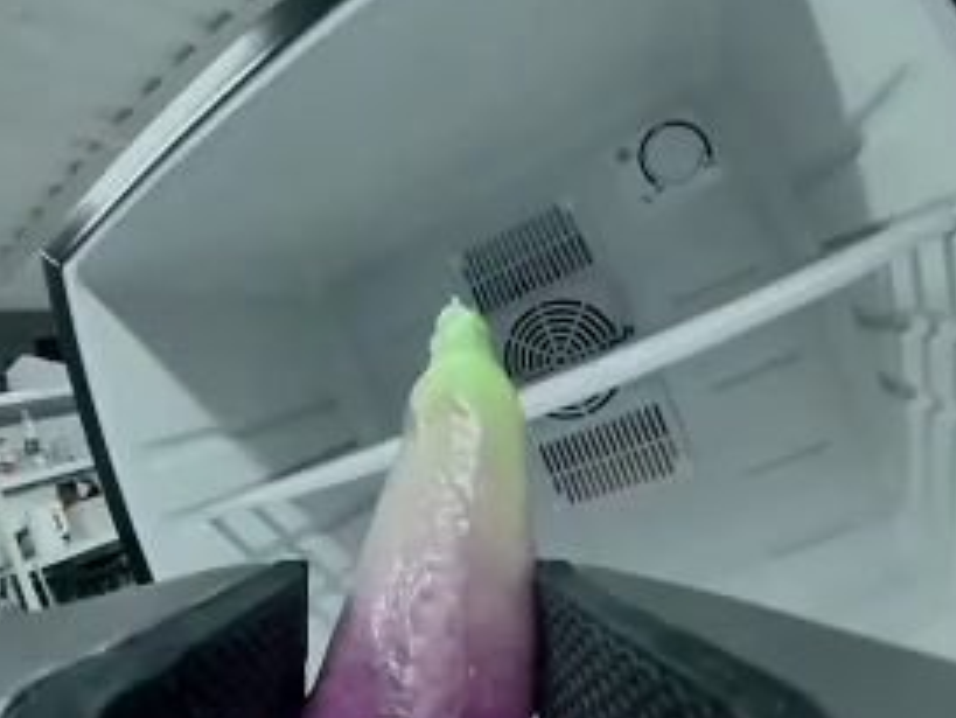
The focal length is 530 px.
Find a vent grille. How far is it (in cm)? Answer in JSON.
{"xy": [628, 450], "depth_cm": 32.9}
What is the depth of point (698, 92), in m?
0.291
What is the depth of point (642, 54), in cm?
25.4
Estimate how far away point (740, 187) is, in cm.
29.4
